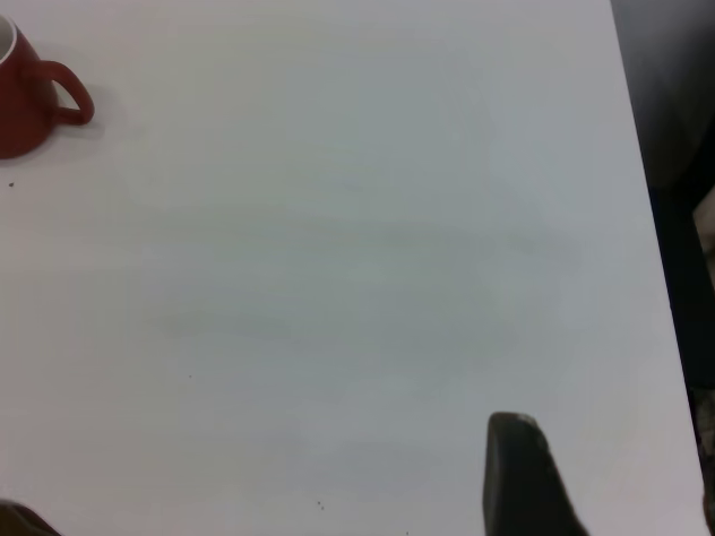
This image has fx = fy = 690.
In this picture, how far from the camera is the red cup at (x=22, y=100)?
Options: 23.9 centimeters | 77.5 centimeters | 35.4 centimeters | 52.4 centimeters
52.4 centimeters
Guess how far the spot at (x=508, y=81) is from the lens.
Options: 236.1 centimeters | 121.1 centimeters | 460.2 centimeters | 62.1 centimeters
62.1 centimeters
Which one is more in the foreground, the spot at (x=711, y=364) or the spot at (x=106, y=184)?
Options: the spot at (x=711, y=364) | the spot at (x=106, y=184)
the spot at (x=106, y=184)
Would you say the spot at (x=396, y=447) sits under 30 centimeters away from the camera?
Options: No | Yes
No
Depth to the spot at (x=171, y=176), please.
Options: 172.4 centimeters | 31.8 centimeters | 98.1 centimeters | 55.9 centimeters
55.9 centimeters
